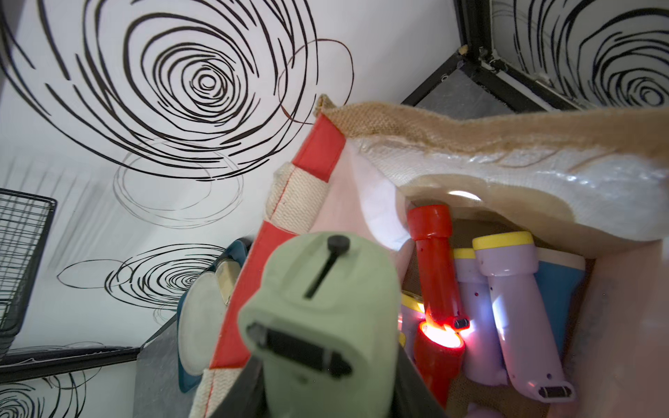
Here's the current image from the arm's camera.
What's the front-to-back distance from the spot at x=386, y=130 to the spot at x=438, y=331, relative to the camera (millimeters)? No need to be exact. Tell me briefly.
The spot at x=438, y=331 is farther by 103 mm.

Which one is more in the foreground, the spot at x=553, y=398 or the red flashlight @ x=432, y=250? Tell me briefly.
Should be the spot at x=553, y=398.

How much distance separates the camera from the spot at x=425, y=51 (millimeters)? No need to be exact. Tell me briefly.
Its depth is about 358 mm.

